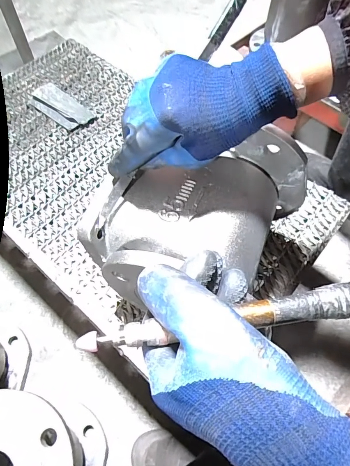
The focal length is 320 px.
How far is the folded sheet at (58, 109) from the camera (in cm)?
60.6
